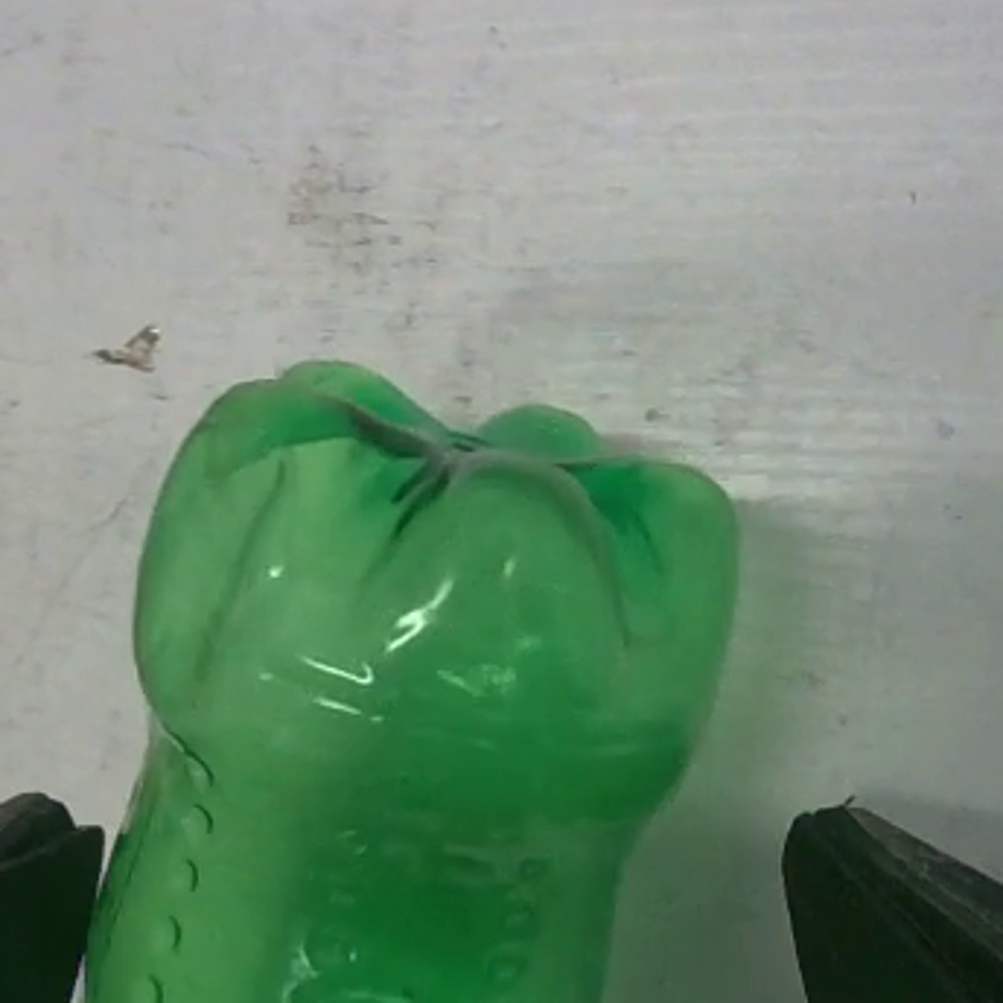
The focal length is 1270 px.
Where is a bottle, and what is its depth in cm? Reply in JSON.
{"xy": [432, 599], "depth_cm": 11.4}
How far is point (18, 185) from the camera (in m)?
0.198
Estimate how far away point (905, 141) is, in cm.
15.6
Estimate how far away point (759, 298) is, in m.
0.163
